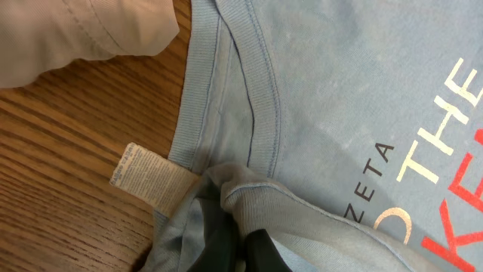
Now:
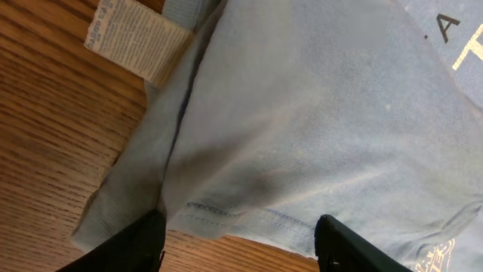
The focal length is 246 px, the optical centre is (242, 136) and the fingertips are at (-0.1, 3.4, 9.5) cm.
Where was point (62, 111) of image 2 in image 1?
[85, 231]
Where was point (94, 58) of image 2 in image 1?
[115, 191]
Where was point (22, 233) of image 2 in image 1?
out of view
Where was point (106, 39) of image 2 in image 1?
[126, 177]
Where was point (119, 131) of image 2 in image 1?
[129, 245]
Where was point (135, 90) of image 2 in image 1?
[144, 213]
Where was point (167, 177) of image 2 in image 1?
out of view
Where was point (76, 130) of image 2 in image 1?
[94, 246]
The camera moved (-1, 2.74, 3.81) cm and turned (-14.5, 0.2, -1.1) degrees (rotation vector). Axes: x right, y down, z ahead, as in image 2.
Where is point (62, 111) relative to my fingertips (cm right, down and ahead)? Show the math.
Same point in image 1: (85, 231)
Lens distortion: small
Without the rotation = (85, 231) rotated by (14.5, -0.2, 1.1) degrees = (92, 162)
Shift in y = 162 - 111 = 51 px
Pixels from centre = 162 - 136 = 26 px
Depth = (focal length * move down - pixels from centre * move ahead) / shift = (246 * 2.74 - 26 * 3.81) / 51 = (674.04 - 99.06) / 51 = 574.98 / 51 = 11.3 cm
Right of the camera = (x - centre x) * depth / focal length = (62 - 242) * 11.3 / 246 = -8.3 cm
Down from the camera = (y - centre y) * depth / focal length = (111 - 136) * 11.3 / 246 = -1.1 cm
Offset = (right, down, depth) - fingertips = (-8.3, -1.1, 11.3) - (-0.1, 3.4, 9.5) = (-8.2, -4.5, 1.8) cm
Between the fingers? no
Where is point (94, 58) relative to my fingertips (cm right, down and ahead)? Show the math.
Same point in image 1: (115, 191)
Lens distortion: small
Without the rotation = (115, 191) rotated by (14.5, -0.2, 1.1) degrees = (116, 126)
Shift in y = 126 - 58 = 68 px
Pixels from centre = 126 - 136 = -10 px
Depth = (focal length * move down - pixels from centre * move ahead) / shift = (246 * 2.74 - (-10) * 3.81) / 68 = (674.04 - (-38.1)) / 68 = 712.14 / 68 = 10.5 cm
Right of the camera = (x - centre x) * depth / focal length = (94 - 242) * 10.5 / 246 = -6.3 cm
Down from the camera = (y - centre y) * depth / focal length = (58 - 136) * 10.5 / 246 = -3.3 cm
Offset = (right, down, depth) - fingertips = (-6.3, -3.3, 10.5) - (-0.1, 3.4, 9.5) = (-6.2, -6.7, 1.0) cm
Between the fingers? no
